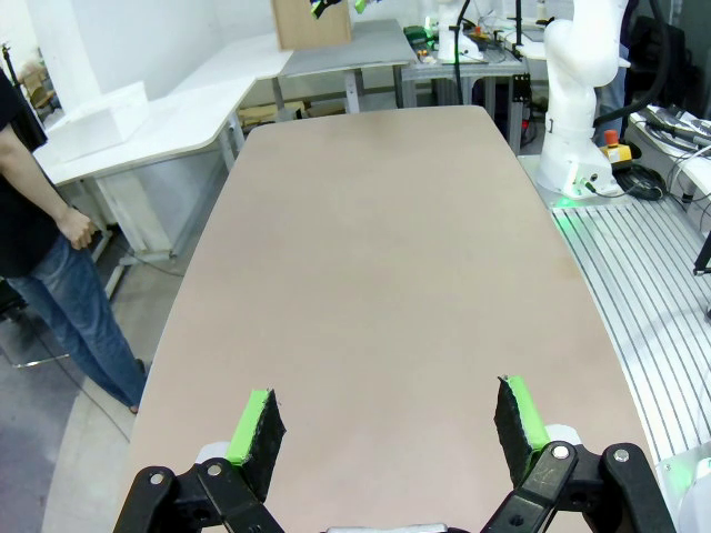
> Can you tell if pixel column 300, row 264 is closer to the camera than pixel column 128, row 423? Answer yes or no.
Yes
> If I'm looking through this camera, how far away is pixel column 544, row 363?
Around 43.2 cm
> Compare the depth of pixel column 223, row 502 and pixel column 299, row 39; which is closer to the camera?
Pixel column 223, row 502
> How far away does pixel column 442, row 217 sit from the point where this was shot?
Around 64.2 cm
